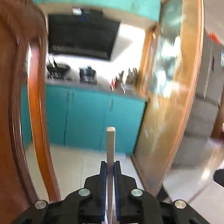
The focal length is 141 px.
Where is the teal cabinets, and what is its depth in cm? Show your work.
Pixel: (87, 118)
Opposite edges: (87, 149), (96, 90)
Size in the image = √((96 − 87)² + (149 − 90)²) = 60 px
Real size ≈ 68.2 cm
Distance = focal length × real size / size in the image = 141 × 68.2 / 60 = 160.3 cm
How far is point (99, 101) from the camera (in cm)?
146.6
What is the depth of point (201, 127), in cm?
155.7
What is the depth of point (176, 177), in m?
1.541
